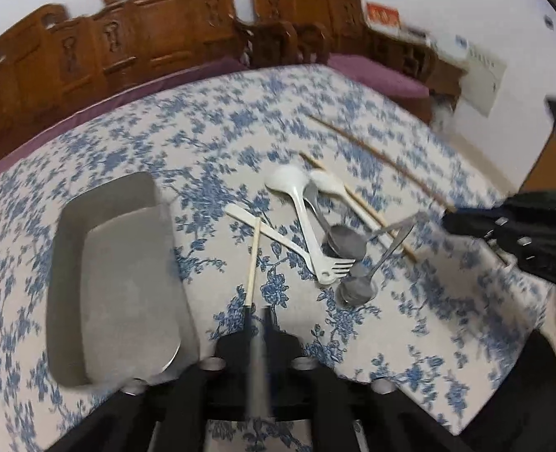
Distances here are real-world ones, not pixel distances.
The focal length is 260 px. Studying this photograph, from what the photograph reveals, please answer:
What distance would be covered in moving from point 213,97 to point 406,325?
533mm

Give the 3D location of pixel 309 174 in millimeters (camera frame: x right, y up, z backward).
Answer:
(38, 62, -303)

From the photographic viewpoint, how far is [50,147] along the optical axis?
1.372 feet

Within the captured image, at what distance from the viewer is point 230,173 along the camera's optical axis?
1.057 feet

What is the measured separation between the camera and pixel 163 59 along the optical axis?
93.1 centimetres

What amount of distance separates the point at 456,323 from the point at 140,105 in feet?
2.303

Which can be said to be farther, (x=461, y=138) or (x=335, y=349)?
(x=461, y=138)

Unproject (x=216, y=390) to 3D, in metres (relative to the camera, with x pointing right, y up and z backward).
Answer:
(-0.019, -0.052, -0.067)

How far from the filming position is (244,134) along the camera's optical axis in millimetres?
384

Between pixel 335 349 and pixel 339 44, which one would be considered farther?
pixel 339 44

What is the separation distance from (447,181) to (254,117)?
343 millimetres

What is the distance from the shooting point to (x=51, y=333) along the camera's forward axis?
0.435ft

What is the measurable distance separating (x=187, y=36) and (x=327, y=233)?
122.3cm

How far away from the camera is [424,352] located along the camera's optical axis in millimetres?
184

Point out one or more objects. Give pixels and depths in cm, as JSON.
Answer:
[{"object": "grey metal tray", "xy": [109, 283], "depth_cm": 21.5}, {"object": "pale chopstick", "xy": [254, 258], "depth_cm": 24.2}]

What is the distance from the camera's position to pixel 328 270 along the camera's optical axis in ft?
0.741

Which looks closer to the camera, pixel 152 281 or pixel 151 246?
pixel 152 281

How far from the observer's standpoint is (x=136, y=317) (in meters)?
0.196
